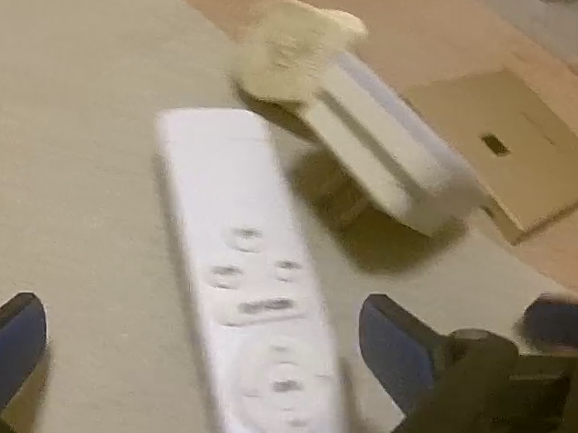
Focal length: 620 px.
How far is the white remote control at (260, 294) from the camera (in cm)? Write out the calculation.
Real size ≈ 3.9 cm
Opposite edges: (191, 310), (319, 282)
Size in pixels = √((319 - 191)² + (310 - 282)²) = 131 px
Distance = focal length · real size / size in pixels = 620 · 3.9 / 131 = 18.5 cm
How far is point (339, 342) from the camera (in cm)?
18.8
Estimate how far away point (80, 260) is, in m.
0.19
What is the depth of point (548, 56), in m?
0.35
